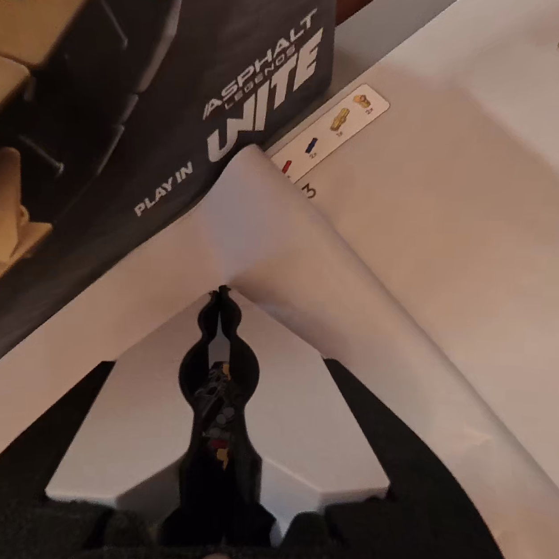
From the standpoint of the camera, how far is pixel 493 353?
139 millimetres

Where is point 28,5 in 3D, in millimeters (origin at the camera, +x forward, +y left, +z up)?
(76, 53, 56)

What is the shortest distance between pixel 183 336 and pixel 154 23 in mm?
82

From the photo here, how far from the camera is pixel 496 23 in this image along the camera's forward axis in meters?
0.176

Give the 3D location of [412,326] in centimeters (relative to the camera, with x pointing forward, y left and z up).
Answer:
(13.2, -4.4, -1.8)

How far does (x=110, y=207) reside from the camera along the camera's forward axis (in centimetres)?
13.0

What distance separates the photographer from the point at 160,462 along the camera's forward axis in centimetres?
6.2

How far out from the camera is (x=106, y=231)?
0.449 feet

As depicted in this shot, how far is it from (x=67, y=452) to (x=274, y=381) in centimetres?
4.8

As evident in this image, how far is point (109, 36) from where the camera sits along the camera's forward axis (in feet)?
0.301

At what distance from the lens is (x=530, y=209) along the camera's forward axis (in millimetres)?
153

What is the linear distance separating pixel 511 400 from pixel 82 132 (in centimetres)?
16.4

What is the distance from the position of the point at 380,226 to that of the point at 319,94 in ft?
0.220

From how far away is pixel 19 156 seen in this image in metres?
0.093

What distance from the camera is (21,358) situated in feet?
0.473

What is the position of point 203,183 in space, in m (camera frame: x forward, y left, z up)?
(0.159, 0.035, 0.040)
